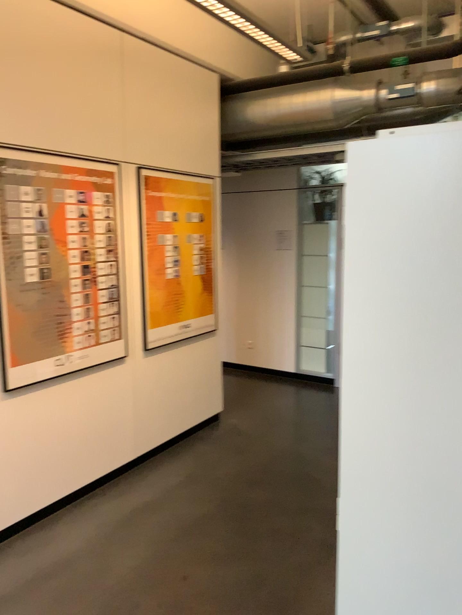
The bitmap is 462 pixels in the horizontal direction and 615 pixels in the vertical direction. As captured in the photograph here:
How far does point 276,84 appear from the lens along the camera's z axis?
429cm

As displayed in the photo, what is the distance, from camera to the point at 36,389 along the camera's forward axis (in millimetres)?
2941

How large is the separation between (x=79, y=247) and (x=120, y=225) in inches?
14.6

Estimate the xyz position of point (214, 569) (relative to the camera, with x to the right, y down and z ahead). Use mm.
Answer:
(-79, 1345, 2564)

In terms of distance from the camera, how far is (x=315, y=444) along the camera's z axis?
4059 millimetres

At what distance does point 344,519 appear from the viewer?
1301mm

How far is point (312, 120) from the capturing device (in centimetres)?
421

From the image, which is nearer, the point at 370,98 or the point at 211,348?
the point at 370,98

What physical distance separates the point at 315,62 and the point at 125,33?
1588 mm

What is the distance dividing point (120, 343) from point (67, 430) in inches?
26.0

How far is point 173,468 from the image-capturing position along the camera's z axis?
3.65 m

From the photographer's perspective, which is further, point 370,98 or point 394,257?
point 370,98

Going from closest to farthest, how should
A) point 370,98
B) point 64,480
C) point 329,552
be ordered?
1. point 329,552
2. point 64,480
3. point 370,98

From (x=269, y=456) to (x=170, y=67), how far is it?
117 inches

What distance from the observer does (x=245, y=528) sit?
2.92 meters

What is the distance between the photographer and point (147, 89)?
11.6ft

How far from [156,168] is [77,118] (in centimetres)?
75

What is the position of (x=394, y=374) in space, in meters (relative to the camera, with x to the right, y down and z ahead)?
(0.38, 0.17, 1.19)

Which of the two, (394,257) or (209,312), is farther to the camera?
(209,312)

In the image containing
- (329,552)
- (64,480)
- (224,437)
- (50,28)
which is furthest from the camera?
(224,437)

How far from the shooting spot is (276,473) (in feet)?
11.8

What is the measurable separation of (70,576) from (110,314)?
60.8 inches

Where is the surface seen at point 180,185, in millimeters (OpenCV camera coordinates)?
(-382, -894, 3955)
